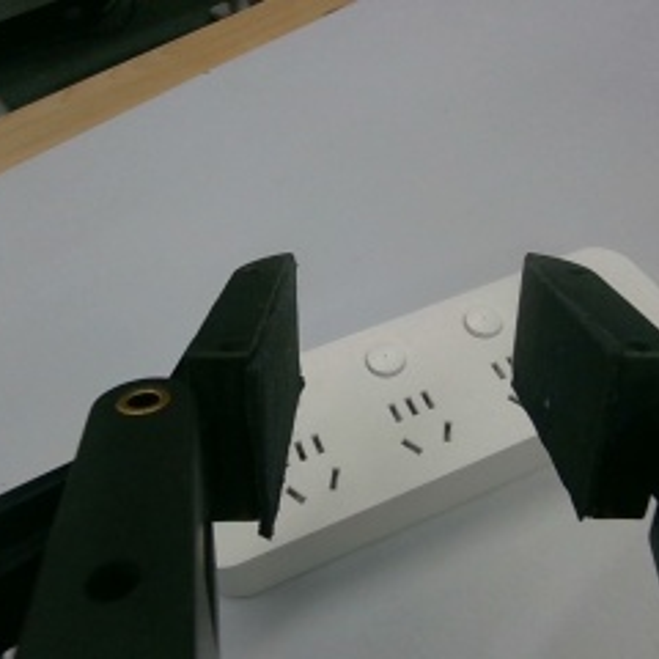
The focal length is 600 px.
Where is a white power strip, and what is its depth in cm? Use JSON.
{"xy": [413, 432], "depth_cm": 21.2}
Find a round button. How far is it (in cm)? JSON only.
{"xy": [481, 319], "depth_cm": 23.6}
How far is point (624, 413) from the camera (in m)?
0.08
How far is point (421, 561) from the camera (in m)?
0.21
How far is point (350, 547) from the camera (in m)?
0.21
